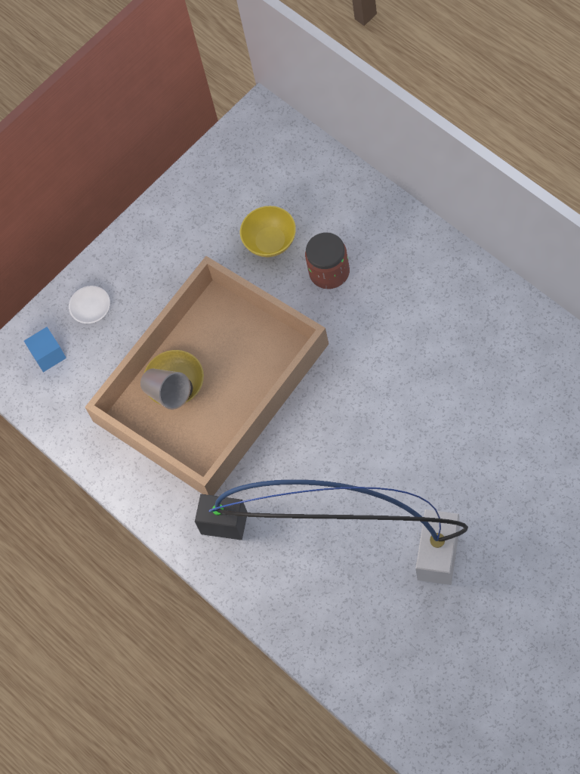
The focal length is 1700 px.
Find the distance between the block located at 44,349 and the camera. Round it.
3.4 metres
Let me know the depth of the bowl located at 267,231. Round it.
3.5 metres
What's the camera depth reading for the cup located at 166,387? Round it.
3.4 metres
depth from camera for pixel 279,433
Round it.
3.4 metres
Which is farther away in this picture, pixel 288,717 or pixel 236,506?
pixel 288,717
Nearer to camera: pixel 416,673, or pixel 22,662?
pixel 416,673
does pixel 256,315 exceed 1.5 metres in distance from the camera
yes
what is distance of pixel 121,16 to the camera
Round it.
3.6 metres
